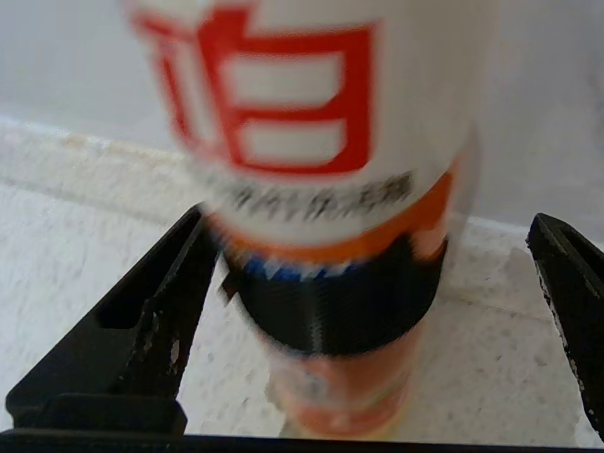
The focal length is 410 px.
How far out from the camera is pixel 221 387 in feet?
0.633

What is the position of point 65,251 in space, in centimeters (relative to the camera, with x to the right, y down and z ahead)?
(-14.2, 1.5, 26.1)

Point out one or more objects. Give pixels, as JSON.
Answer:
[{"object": "detergent bottle", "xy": [325, 208]}]

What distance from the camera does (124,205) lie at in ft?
0.913

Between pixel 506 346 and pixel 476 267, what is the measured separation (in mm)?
43

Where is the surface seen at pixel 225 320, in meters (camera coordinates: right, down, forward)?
(-0.039, 0.049, 0.216)

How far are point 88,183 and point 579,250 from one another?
281 mm

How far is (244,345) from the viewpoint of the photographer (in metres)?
0.206

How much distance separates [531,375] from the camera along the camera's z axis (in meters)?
0.177

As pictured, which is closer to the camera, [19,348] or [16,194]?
[19,348]

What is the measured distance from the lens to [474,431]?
6.51 inches

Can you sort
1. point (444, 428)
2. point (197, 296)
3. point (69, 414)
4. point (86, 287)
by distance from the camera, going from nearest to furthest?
point (69, 414) → point (197, 296) → point (444, 428) → point (86, 287)

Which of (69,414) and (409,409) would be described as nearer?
(69,414)

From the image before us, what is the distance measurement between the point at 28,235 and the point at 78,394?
25.0cm

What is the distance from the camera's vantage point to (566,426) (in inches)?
6.35

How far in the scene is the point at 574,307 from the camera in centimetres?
8.8

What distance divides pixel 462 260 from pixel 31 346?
228 millimetres

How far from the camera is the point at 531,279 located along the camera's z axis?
201 mm
